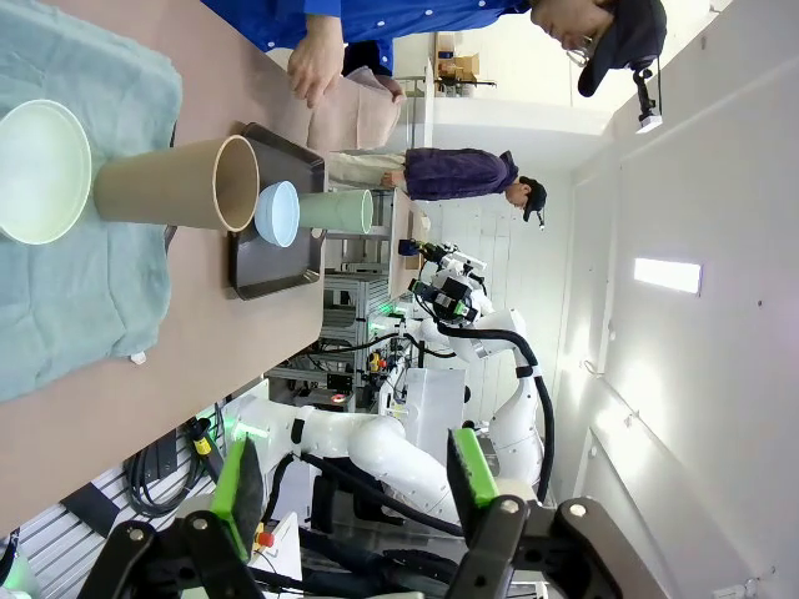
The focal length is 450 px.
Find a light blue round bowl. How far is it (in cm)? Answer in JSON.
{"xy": [279, 202], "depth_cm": 72.4}
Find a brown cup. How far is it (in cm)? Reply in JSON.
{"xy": [201, 186], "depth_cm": 34.6}
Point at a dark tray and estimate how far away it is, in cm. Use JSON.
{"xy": [262, 268], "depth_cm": 80.6}
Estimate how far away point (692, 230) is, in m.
2.401
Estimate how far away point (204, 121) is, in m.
0.569
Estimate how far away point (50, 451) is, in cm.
34.3
